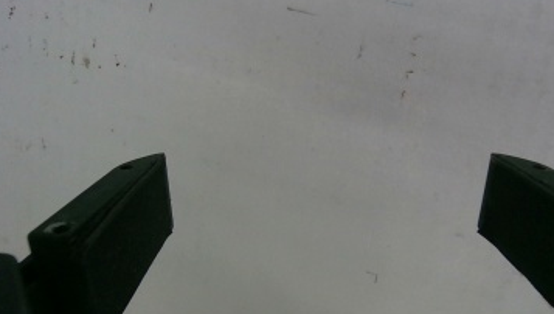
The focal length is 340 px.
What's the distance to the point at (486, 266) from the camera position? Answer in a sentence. In camera coordinates, the point at (486, 266) has a depth of 18 cm.
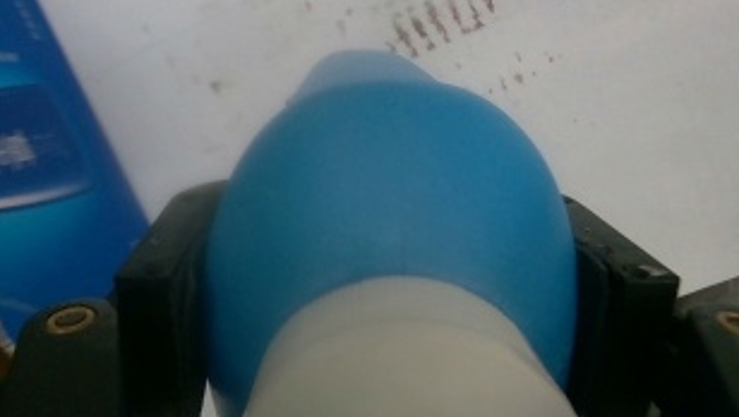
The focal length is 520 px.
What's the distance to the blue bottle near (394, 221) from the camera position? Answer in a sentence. In camera coordinates, the blue bottle near (394, 221) has a depth of 7 cm.
